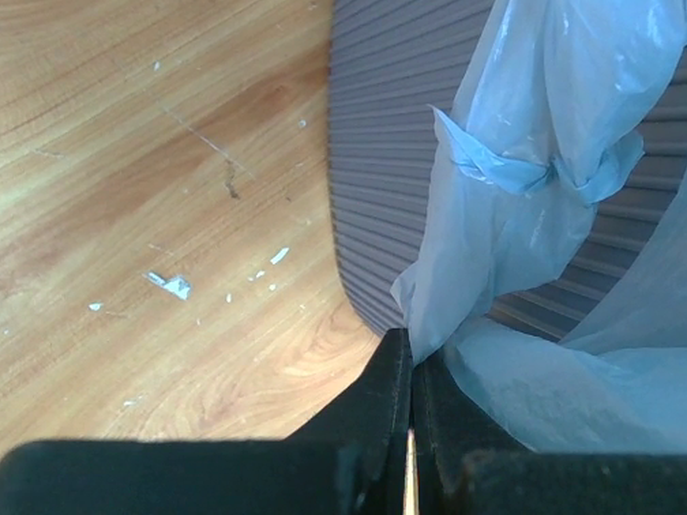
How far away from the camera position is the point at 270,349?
0.253 m

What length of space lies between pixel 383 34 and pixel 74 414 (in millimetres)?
177

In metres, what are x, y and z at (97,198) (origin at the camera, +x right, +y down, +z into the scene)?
(-0.086, -0.021, 0.219)

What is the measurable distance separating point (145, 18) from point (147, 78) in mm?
20

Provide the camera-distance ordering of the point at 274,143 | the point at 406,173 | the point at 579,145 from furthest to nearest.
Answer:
the point at 274,143 > the point at 406,173 > the point at 579,145

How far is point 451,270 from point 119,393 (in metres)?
0.162

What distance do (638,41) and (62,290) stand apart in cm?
19.9

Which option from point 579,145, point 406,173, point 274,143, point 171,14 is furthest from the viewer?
point 274,143

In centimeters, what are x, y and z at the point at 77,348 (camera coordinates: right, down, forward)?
(-9.6, 3.3, 22.5)

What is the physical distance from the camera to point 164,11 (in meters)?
0.217

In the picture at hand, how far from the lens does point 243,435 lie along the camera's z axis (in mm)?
255

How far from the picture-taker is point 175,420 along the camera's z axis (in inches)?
9.56

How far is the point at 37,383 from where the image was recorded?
8.72 inches

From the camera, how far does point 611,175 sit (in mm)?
117

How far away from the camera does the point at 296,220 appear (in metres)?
0.248

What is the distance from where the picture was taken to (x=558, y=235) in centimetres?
12.4

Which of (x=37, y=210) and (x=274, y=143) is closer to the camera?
(x=37, y=210)

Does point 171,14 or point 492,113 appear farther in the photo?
point 171,14

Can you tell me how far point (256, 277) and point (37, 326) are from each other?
0.079 m

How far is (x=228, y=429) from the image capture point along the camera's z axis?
252 millimetres

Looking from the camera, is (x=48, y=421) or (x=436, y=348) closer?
(x=436, y=348)

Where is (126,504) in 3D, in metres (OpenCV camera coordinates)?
(-0.012, 0.013, 0.033)
